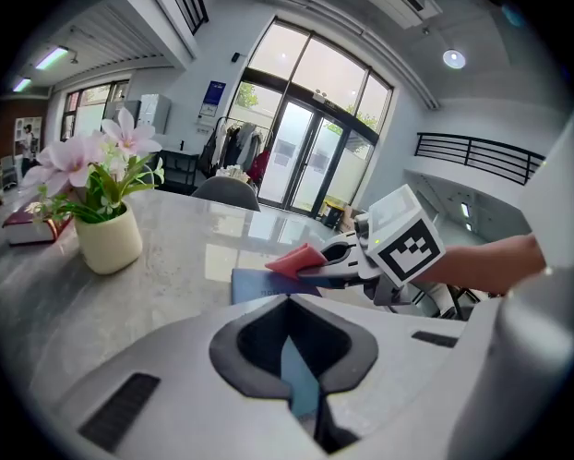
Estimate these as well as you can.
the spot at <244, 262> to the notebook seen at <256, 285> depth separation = 4.8 centimetres
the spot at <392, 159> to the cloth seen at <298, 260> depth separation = 273.0 centimetres
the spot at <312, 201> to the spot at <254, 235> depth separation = 306.7 centimetres
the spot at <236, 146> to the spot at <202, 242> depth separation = 186.7 centimetres
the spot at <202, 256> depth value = 23.5 centimetres
